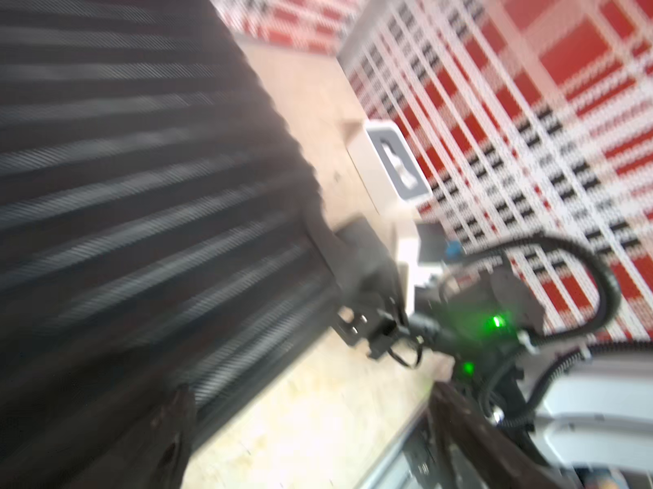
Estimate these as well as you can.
**Let me check the distance from the surface at (16, 56) to the surface at (14, 369). I need it in meters. Leave out the unit.**
0.126

**Along the optical axis, what's the offset from the surface at (14, 369) to the surface at (16, 56), in meters? Leave out the unit.**
0.029

**how far is the surface at (288, 362) from the surface at (153, 245) in real life
I need it in meters. Leave out the unit.**
0.085

**please estimate depth for the surface at (153, 245)
I need it in meters. Leave out the unit.**
0.119

**What's the as-the-crow-flies distance from the surface at (221, 168) to the surface at (535, 170), in meters? Leave out the unit.**
0.596

**How far does the camera sit from the surface at (221, 168), in meters? Leave out the unit.**
0.152

